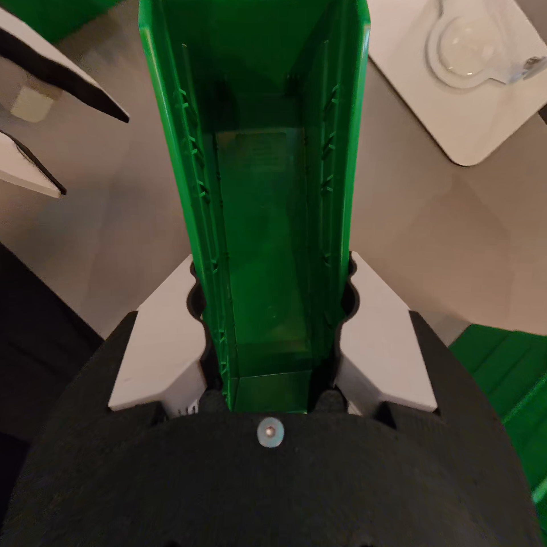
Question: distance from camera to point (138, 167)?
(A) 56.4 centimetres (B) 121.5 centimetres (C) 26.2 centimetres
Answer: C

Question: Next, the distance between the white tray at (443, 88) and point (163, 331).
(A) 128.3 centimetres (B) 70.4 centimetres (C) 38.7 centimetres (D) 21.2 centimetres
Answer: C

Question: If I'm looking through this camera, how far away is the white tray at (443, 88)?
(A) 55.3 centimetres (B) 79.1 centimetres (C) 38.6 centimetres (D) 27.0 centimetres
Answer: D

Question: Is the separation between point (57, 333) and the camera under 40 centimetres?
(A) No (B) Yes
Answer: B

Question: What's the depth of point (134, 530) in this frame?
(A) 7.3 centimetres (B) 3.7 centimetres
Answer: B

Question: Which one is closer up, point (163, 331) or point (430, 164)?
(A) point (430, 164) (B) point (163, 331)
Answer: B

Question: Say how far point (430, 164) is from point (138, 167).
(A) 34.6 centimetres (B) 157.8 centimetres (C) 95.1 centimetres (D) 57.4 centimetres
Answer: A

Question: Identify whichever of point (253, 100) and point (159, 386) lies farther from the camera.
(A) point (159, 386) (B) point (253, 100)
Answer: B

